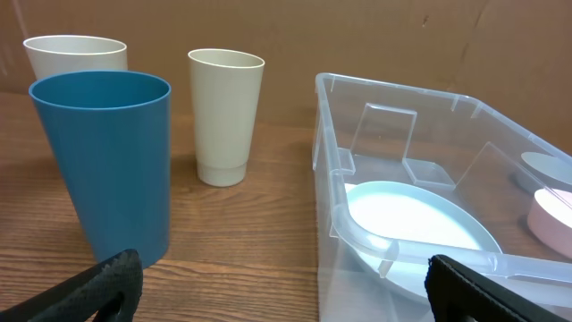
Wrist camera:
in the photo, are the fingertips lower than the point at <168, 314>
no
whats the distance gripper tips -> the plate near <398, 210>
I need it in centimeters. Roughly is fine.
30
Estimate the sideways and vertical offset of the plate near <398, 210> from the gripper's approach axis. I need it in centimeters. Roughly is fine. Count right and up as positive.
14, -14
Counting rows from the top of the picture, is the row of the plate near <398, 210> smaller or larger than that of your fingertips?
smaller
